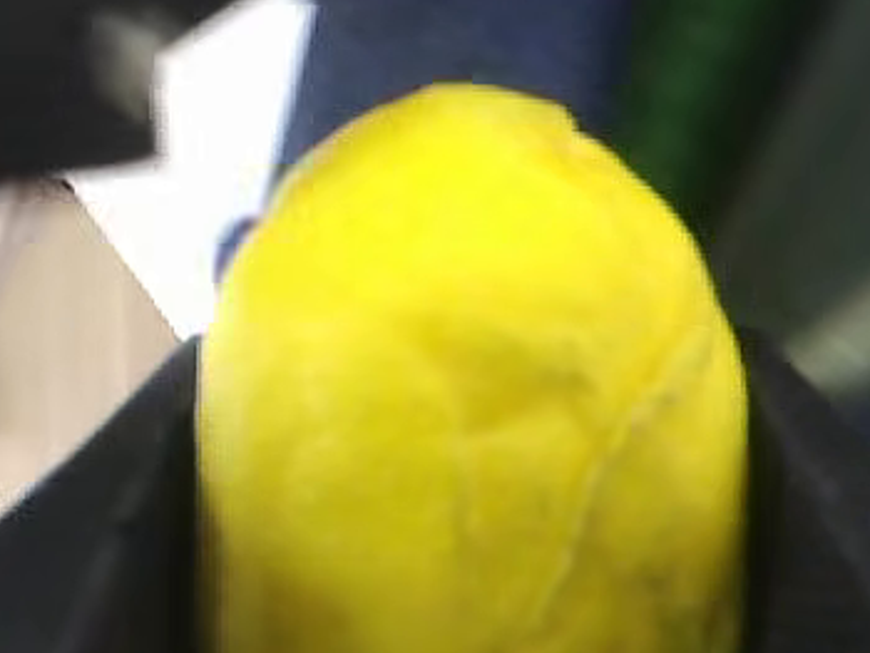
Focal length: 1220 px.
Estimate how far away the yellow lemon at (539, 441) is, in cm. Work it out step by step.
Physical size ≈ 4.4 cm
Edges: (200, 441), (744, 441)
Size in the image = 744 - 200 = 544 px
Depth = focal length × physical size / size in the image = 1220 × 4.4 / 544 = 9.9 cm
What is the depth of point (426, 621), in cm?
9.2
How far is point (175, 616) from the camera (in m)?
0.095
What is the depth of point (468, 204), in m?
0.096
